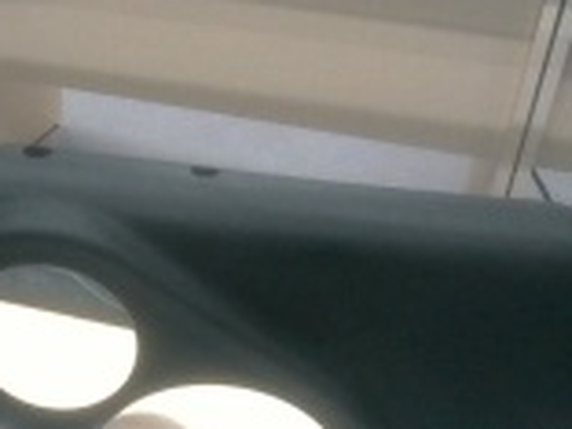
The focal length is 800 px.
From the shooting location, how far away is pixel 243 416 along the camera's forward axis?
0.361 meters

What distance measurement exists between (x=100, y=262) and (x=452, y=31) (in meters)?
1.485

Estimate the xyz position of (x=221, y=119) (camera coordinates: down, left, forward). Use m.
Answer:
(-0.214, 0.149, 1.789)

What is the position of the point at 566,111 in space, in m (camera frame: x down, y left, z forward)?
(-0.184, -0.493, 1.510)

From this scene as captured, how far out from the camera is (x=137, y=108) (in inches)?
71.19

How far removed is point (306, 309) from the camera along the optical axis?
0.266ft

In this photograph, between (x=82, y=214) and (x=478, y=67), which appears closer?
(x=82, y=214)

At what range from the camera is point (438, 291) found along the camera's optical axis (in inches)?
3.25

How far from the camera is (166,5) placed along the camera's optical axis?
59.70 inches

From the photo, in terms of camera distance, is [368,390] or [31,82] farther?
[31,82]

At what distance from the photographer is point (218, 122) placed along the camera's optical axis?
179.7 centimetres

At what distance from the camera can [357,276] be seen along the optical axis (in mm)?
81

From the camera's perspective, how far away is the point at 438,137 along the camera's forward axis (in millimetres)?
1599

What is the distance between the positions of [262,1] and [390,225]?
1475 millimetres

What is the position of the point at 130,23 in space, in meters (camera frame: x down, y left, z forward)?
(-0.375, 0.309, 1.541)

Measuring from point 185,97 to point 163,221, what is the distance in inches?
61.50

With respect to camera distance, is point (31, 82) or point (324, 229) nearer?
point (324, 229)

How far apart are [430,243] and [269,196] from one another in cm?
1.7

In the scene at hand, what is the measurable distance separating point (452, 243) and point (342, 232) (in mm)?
11

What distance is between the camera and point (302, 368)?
0.271ft
